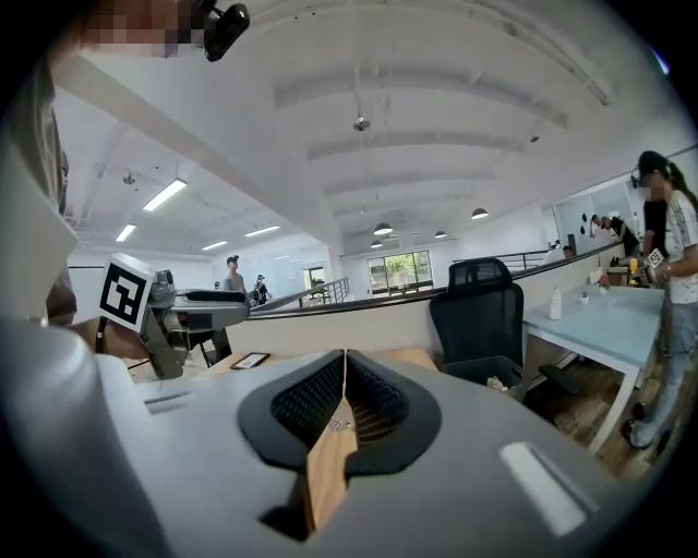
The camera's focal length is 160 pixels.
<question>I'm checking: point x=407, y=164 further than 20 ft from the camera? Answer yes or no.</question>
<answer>no</answer>
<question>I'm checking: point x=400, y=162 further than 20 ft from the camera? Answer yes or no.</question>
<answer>no</answer>
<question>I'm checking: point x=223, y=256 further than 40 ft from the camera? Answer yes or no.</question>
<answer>no</answer>
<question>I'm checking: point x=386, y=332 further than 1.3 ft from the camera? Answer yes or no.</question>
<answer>yes</answer>
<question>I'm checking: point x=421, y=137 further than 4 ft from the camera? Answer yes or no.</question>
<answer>yes</answer>
